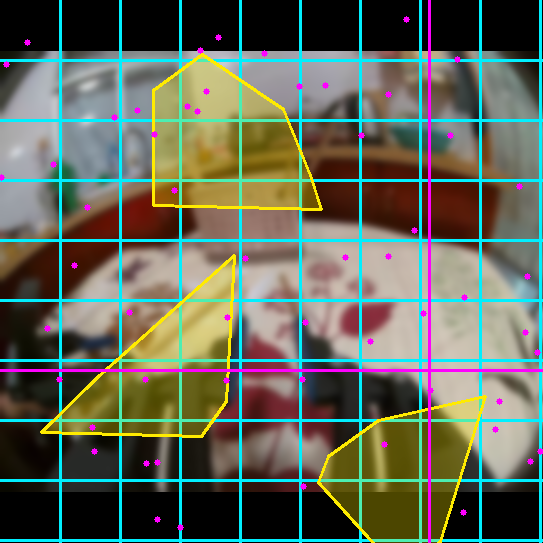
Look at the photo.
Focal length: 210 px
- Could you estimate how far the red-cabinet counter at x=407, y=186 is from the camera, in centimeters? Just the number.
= 46.0
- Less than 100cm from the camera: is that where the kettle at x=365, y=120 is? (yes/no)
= yes
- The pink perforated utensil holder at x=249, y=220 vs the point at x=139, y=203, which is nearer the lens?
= pink perforated utensil holder at x=249, y=220
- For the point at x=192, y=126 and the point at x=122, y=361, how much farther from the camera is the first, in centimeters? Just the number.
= 107.7
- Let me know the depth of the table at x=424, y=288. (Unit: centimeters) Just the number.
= 24.4
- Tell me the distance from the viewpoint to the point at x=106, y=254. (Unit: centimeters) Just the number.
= 66.0
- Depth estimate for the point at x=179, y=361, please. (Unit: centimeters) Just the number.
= 20.5
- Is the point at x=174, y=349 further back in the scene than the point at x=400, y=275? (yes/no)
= no
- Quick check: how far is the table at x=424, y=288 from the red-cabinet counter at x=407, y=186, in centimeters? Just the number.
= 37.2
